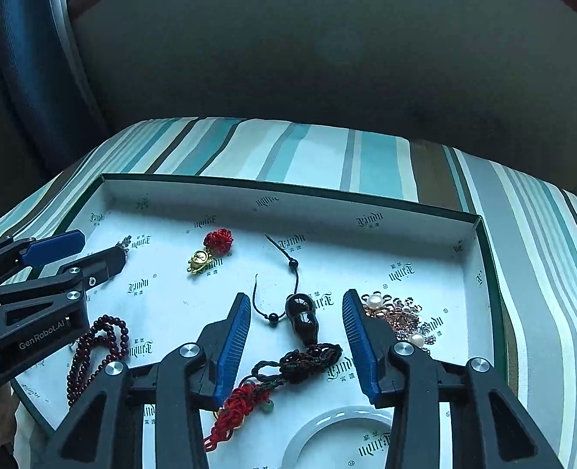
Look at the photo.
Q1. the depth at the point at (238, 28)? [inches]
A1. 15.9

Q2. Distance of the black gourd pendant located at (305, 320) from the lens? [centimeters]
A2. 13.5

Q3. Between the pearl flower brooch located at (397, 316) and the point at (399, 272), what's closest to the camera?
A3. pearl flower brooch located at (397, 316)

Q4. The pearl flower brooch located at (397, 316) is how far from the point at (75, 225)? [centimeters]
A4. 27.1

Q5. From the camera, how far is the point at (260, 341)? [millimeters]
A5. 142

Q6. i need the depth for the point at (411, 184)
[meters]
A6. 0.235

